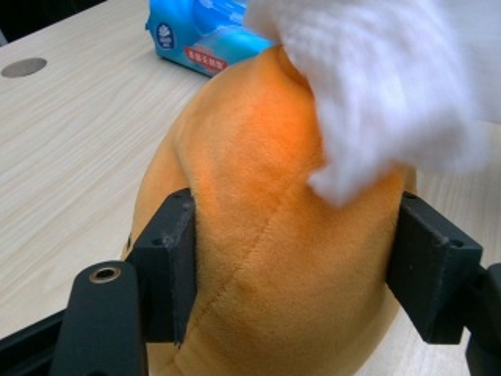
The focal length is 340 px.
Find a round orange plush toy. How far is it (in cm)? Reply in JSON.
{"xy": [293, 314], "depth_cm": 8.1}
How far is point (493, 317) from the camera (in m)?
0.062
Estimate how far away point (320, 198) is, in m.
0.082
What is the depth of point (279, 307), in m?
0.081
